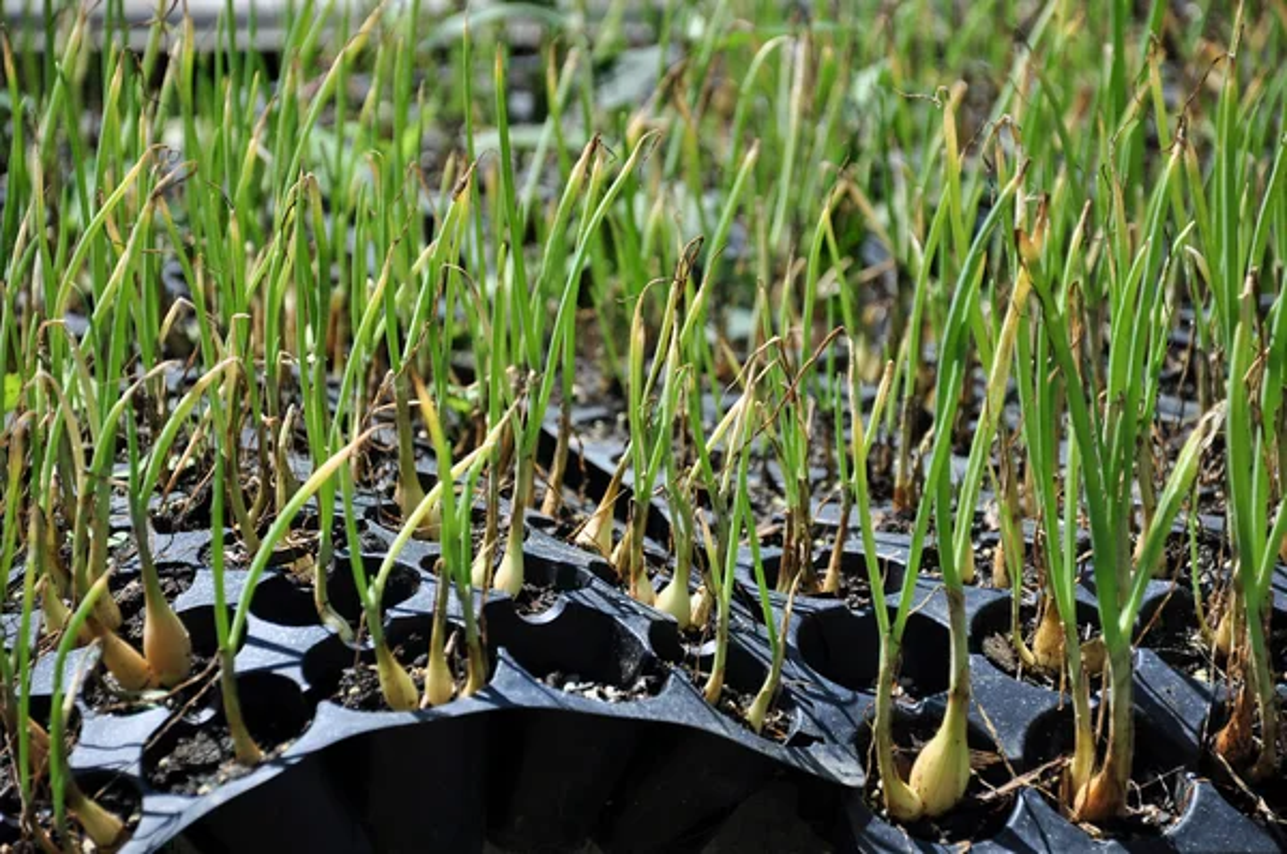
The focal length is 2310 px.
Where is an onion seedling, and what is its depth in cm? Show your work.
Pixel: (1112, 505)
Opposite edges: (1099, 820), (1170, 170)
Span in the image = sqrt((1170 - 1099)**2 + (820 - 170)**2) = 654 px
Real span ~ 12.9 cm
Distance = focal length * real span / span in the image = 2310 * 12.9 / 654 = 45.6 cm
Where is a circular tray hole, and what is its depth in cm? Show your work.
Pixel: (359, 666)
Opposite edges: (307, 681), (490, 638)
Span in the image = sqrt((490 - 307)**2 + (681 - 638)**2) = 188 px
Real span ~ 4.1 cm
Distance = focal length * real span / span in the image = 2310 * 4.1 / 188 = 50.4 cm
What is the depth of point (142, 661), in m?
0.491
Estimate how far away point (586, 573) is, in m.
0.542
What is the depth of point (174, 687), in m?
0.493
